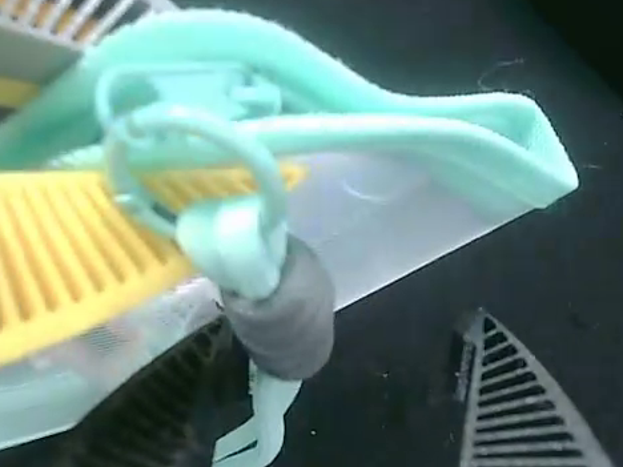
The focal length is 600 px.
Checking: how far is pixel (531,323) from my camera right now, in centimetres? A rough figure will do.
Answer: 35cm
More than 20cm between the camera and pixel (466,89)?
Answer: yes
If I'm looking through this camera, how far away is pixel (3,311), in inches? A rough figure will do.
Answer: 3in
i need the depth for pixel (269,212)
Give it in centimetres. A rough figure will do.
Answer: 8cm
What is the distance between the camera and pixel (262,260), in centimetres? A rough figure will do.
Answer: 8cm
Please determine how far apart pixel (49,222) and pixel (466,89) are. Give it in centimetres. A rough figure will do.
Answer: 40cm
